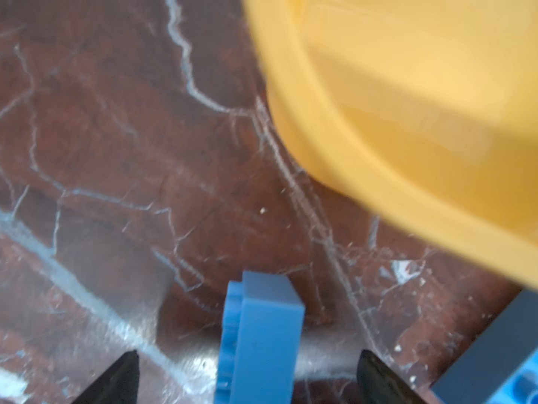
Query: Before approaching the on-edge blue lego at [526, 380], how far must I move horizontally and vertically to be lined up?
[1] left: 105 mm / down: 4 mm
[2] right: 105 mm / down: 4 mm
Result: [2]
